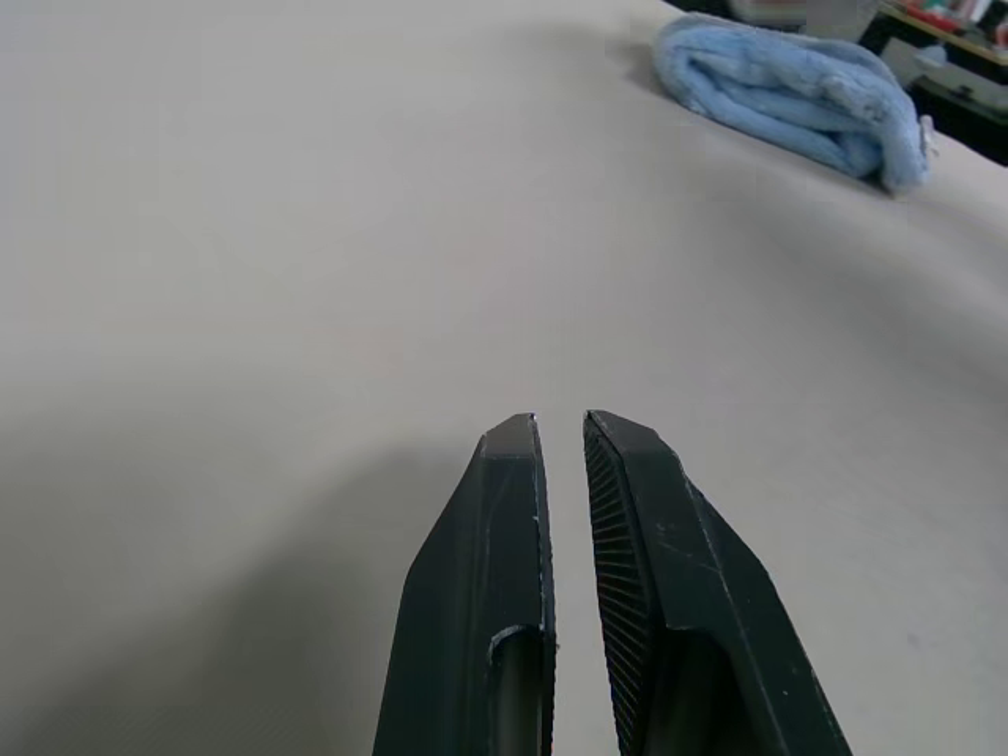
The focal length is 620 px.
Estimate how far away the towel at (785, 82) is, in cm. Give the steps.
Actual size ≈ 15.1 cm
Opposite edges: (662, 32), (925, 139)
Apparent size = √((925 − 662)² + (139 − 32)²) = 284 px
Distance from the camera = focal length × actual size ÷ apparent size = 620 × 15.1 ÷ 284 = 33.0 cm
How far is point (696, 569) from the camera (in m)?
0.064
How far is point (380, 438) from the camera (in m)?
0.115
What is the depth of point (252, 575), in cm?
9.2
